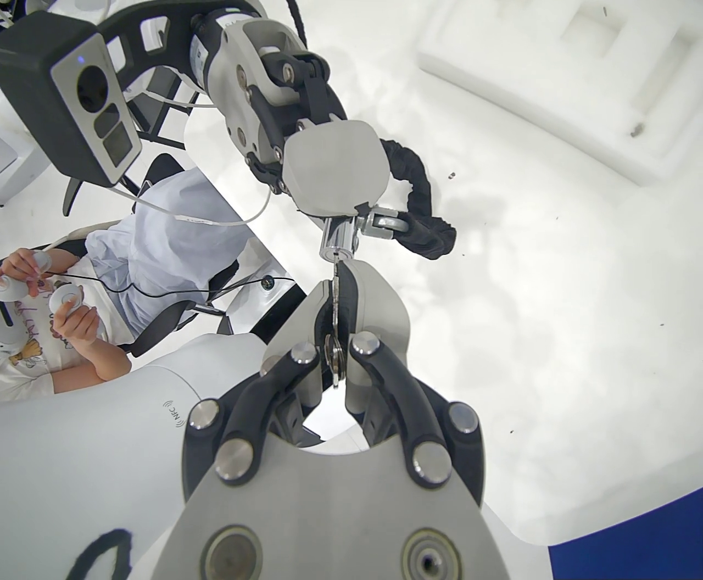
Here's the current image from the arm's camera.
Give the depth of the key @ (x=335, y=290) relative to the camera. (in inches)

4.8 inches

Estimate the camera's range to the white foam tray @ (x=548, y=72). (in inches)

10.3 inches

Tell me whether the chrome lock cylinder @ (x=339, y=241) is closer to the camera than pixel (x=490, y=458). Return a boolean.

true

